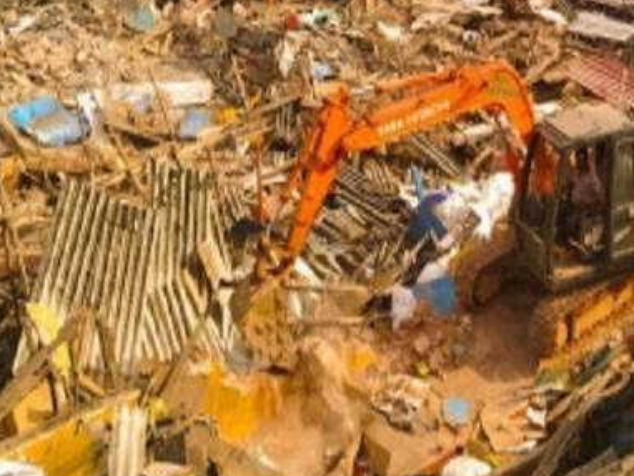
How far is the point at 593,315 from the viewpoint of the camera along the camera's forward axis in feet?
30.0

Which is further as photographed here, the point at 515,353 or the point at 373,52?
the point at 373,52

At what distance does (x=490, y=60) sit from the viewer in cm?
1467

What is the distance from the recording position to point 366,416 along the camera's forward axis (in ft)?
27.5

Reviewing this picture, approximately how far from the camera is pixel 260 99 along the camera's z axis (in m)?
13.9

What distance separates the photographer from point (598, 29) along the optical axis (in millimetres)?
15568

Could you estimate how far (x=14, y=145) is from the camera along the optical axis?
12.6m

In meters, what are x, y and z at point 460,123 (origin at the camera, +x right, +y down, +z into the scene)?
(1.59, -1.26, 12.53)

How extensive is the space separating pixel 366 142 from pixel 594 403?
2.96 metres

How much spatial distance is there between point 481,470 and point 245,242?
3835 mm

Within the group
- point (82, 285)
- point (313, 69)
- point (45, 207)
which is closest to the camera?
point (82, 285)

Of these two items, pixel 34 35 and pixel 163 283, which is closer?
pixel 163 283

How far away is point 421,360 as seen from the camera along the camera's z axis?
942cm

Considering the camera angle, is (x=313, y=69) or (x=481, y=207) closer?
(x=481, y=207)

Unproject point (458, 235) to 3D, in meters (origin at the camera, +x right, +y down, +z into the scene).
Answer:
(1.31, -0.02, 10.49)

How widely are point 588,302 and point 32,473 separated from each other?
175 inches

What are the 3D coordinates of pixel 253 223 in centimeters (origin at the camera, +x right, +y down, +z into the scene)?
(-56, -14, 1070)

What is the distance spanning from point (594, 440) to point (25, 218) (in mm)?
6045

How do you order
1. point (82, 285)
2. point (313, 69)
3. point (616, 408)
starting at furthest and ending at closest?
point (313, 69), point (82, 285), point (616, 408)

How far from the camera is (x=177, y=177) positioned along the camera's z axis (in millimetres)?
10742

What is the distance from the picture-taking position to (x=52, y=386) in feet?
25.5

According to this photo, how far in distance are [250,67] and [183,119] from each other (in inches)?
68.9

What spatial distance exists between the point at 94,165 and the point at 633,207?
584 centimetres
